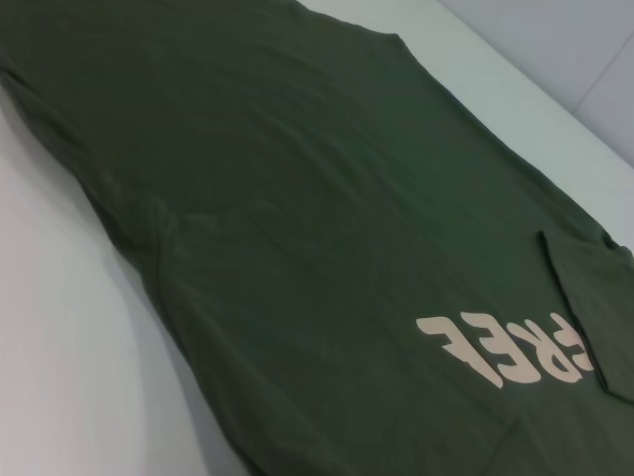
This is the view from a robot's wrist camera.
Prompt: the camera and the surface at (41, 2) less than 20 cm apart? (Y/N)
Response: N

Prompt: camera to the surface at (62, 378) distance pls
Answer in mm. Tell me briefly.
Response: The distance from the camera to the surface at (62, 378) is 238 mm.

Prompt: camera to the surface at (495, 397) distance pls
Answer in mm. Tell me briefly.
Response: From where the picture was taken, the surface at (495, 397) is about 352 mm away.

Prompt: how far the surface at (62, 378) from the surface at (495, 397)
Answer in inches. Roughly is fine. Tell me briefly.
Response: Taking depth into account, the surface at (62, 378) and the surface at (495, 397) are 9 in apart.

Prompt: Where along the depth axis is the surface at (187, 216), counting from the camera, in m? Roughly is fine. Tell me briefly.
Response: The surface at (187, 216) is at a depth of 0.35 m.

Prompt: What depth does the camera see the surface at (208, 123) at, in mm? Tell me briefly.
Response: The distance between the lens and the surface at (208, 123) is 438 mm.

